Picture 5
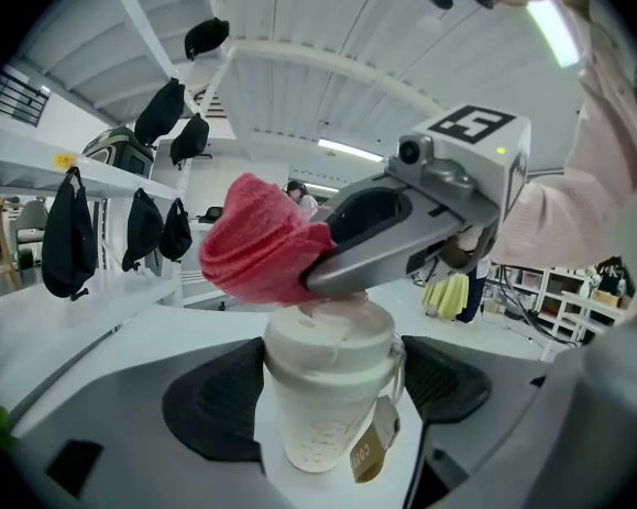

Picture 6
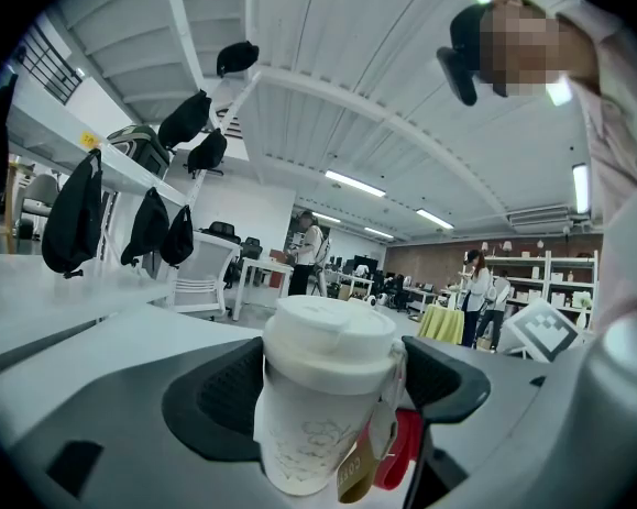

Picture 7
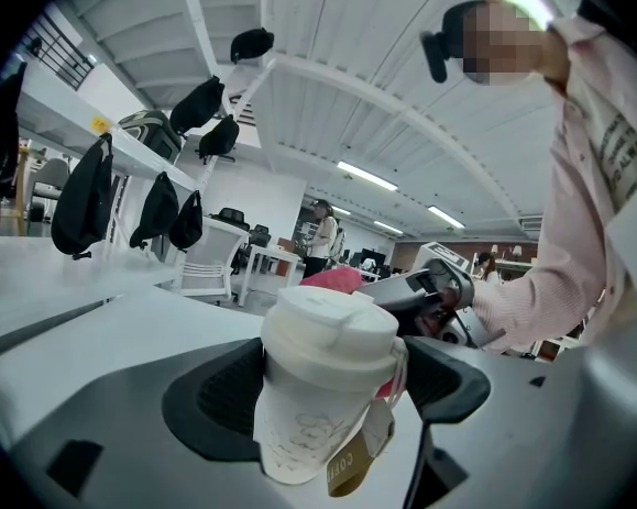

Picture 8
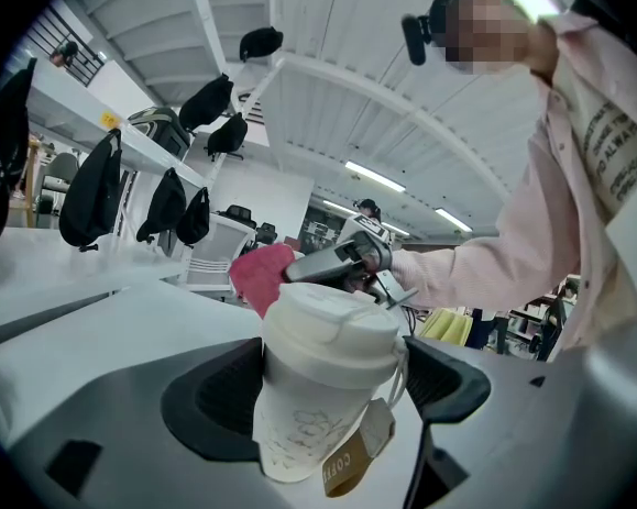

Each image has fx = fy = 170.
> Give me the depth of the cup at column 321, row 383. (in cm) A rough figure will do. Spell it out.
seven centimetres
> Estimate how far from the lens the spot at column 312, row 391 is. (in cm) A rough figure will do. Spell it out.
eight centimetres
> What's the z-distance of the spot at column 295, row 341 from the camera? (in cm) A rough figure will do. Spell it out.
eight centimetres
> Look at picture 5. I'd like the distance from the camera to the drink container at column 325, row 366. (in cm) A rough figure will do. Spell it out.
five centimetres
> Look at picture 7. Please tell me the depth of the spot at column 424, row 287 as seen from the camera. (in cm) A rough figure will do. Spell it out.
sixteen centimetres
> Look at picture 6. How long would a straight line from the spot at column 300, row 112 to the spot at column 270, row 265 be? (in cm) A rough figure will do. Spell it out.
two hundred twenty-two centimetres
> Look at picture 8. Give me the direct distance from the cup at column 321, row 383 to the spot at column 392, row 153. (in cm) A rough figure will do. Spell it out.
three hundred thirty-four centimetres
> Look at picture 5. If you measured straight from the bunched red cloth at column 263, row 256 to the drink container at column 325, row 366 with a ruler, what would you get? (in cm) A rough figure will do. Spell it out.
seven centimetres
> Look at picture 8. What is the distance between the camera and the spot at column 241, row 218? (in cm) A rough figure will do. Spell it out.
two hundred thirteen centimetres
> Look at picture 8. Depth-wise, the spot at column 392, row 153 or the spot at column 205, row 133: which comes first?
the spot at column 392, row 153
